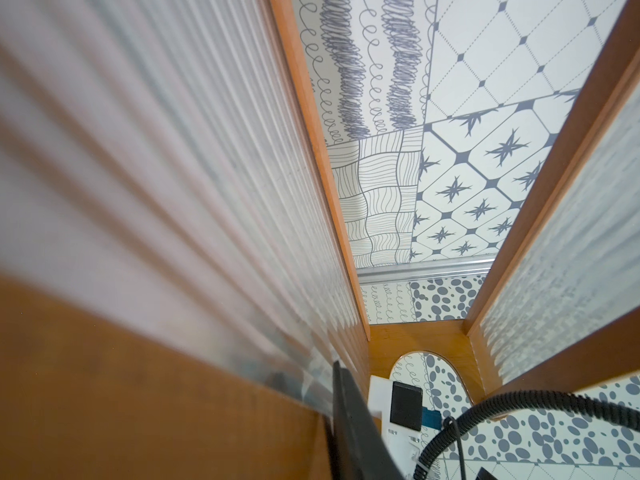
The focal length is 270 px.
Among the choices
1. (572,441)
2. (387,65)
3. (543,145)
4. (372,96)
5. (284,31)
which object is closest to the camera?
(284,31)

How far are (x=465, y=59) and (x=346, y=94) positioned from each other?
0.399 feet

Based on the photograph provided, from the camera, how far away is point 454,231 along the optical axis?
0.543 meters

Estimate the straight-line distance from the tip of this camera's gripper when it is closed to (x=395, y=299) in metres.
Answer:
0.590

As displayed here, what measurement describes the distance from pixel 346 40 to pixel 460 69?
4.89 inches

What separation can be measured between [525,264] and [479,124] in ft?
0.693

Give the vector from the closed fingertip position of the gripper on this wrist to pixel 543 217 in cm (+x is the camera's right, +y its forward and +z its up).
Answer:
(14.1, 7.5, 6.1)

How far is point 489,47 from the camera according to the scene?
0.266 m

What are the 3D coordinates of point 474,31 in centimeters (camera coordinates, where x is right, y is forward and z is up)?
(14.4, 25.4, 18.2)

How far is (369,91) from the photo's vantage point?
0.296 metres

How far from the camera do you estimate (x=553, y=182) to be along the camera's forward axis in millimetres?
157

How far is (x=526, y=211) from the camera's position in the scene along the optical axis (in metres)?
0.186

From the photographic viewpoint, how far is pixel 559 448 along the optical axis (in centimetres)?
47.3

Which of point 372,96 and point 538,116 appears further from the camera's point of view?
point 538,116

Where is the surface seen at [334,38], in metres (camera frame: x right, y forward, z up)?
(0.013, 0.252, 0.179)

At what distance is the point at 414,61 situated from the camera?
0.893ft

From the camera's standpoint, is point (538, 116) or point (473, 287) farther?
point (473, 287)

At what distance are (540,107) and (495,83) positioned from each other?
0.241 ft

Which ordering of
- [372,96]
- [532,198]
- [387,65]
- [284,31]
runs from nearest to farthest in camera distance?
[284,31], [532,198], [387,65], [372,96]

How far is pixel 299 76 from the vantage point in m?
0.113

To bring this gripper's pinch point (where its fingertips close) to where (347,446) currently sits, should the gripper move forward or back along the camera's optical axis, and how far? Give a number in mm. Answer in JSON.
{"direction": "back", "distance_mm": 27}

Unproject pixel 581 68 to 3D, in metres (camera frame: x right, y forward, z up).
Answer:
(0.270, 0.287, 0.167)

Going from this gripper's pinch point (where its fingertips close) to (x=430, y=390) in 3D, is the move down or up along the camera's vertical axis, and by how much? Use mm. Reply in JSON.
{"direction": "down", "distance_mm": 228}

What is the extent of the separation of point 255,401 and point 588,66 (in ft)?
1.371

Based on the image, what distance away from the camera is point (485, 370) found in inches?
11.76

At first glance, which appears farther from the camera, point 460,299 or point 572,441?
point 460,299

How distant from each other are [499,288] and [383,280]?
16.91 inches
